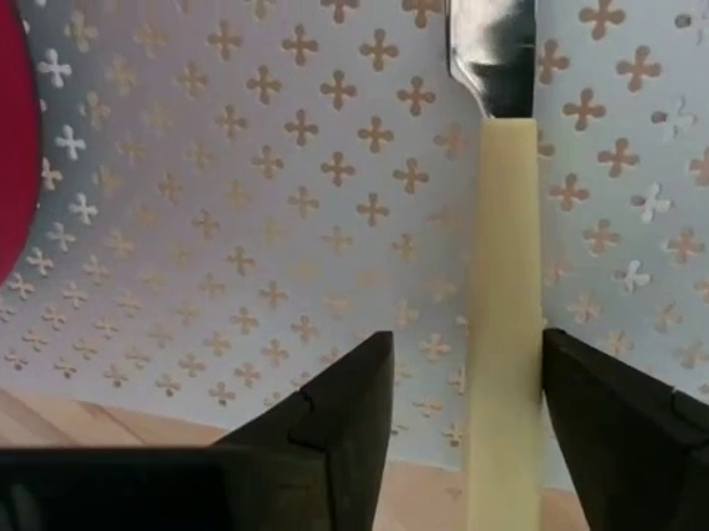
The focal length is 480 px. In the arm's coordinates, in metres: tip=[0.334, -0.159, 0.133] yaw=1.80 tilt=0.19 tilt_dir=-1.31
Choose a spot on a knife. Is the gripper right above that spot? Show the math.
Knife: at (502, 316)
Going straight down, the gripper lands at: (466, 348)
Error right in the image ≈ 0.007 m
Error up in the image ≈ 0.013 m
Image right, in the arm's axes = (cos(yaw), sin(yaw)) = (cos(1.80), sin(1.80)) = (-0.227, 0.974)
Image up, in the arm's axes = (-sin(yaw), cos(yaw)) = (-0.974, -0.227)
Move = error right * image right + error up * image up = 0.007 * (-0.227, 0.974) + 0.013 * (-0.974, -0.227) = (-0.014, 0.004) m
New position = tip + move = (0.334, -0.159) + (-0.014, 0.004) = (0.320, -0.155) m
Length of the move = sqrt((-0.014)^2 + 0.004^2) = 0.015 m
Lined up (within 0.02 m)? 0.015 < 0.02, so yes
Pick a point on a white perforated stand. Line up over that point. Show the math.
White perforated stand: at (242, 221)
Going straight down, the gripper lands at: (466, 348)
Error right in the image ≈ -0.052 m
Error up in the image ≈ 0.028 m
Image right, in the arm's axes = (cos(yaw), sin(yaw)) = (cos(1.80), sin(1.80)) = (-0.227, 0.974)
Image up, in the arm's axes = (-sin(yaw), cos(yaw)) = (-0.974, -0.227)
Move = error right * image right + error up * image up = -0.052 * (-0.227, 0.974) + 0.028 * (-0.974, -0.227) = (-0.015, -0.057) m
New position = tip + move = (0.334, -0.159) + (-0.015, -0.057) = (0.319, -0.216) m
Length of the move = sqrt((-0.015)^2 + (-0.057)^2) = 0.059 m
Lined up already (within 0.02 m)? 0.059 >= 0.02, so no
